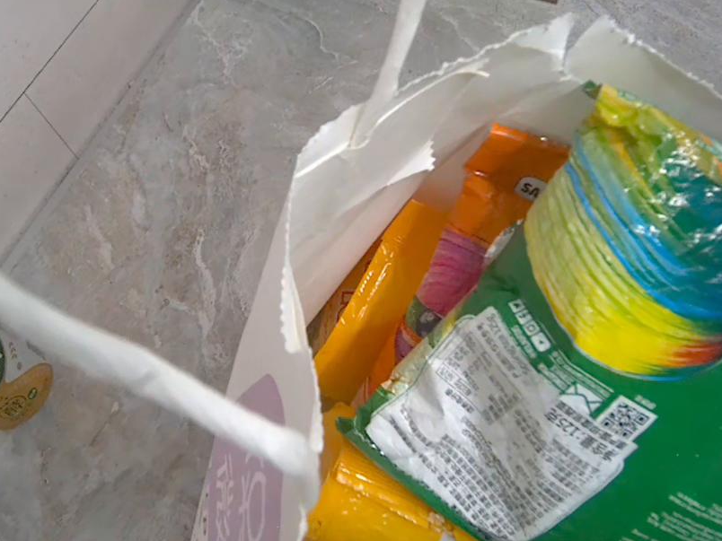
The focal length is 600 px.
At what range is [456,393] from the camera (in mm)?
221

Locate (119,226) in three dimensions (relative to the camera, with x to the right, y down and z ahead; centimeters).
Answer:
(-21.9, -3.6, 51.5)

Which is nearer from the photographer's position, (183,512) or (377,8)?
(183,512)

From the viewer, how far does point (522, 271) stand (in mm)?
201

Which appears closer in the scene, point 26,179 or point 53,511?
point 53,511

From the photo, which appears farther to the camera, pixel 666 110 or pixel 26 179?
pixel 26 179

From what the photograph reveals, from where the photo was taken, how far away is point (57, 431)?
1.426 feet

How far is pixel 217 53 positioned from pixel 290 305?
54.0cm

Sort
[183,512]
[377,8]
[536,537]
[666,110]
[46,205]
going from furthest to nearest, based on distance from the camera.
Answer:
1. [377,8]
2. [46,205]
3. [183,512]
4. [536,537]
5. [666,110]

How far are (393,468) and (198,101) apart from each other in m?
0.440

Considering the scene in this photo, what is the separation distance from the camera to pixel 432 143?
0.206 metres

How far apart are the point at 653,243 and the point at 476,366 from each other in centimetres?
6.7

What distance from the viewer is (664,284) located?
7.09 inches

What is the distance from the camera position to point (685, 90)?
191 mm

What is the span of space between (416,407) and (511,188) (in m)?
0.085

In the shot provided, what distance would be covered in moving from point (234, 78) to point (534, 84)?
432mm

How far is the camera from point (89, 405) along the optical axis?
1.443 feet

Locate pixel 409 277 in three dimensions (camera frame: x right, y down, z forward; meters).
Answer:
(0.018, 0.003, 0.253)

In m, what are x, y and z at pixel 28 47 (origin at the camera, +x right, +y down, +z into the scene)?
(-0.305, -0.189, 0.504)

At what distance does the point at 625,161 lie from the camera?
179mm

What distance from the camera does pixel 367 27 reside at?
0.581 m

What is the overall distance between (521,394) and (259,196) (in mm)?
344

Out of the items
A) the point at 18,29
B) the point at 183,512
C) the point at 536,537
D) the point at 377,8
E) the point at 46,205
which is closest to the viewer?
the point at 536,537
